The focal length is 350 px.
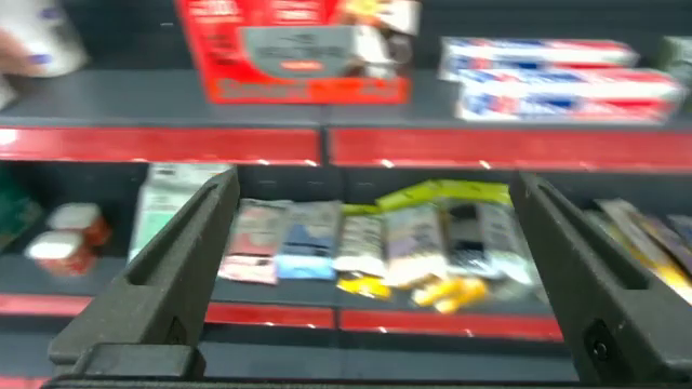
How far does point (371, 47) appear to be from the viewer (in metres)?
0.381

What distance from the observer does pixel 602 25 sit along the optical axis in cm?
56.5

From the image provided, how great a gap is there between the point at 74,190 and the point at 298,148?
807 millimetres

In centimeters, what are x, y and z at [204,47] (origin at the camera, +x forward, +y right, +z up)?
(38.8, -14.7, 16.5)

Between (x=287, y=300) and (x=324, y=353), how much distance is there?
0.408 metres

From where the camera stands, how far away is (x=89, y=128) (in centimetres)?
42.1

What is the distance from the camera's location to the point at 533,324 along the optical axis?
0.664 m

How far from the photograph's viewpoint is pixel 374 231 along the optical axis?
0.787m

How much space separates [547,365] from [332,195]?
76.4cm

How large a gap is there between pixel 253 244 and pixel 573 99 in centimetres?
61.8

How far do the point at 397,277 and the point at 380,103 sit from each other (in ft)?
1.254

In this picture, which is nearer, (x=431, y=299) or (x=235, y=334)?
(x=431, y=299)

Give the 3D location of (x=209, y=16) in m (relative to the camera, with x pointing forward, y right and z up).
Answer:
(0.366, -0.135, 0.187)

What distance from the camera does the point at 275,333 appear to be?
1.061 meters

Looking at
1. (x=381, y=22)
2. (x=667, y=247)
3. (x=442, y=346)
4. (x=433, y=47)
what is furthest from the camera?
(x=442, y=346)

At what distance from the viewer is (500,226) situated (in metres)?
0.705

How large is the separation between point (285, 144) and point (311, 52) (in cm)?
10.4

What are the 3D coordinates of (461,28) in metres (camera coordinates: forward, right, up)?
(0.585, 0.199, 0.280)

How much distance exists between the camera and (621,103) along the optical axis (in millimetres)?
369

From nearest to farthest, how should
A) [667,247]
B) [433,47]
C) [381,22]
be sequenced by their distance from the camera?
[381,22] < [433,47] < [667,247]

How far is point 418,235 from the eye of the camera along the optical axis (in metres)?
0.726

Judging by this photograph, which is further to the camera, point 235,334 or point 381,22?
point 235,334

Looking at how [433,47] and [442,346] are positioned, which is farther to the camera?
[442,346]
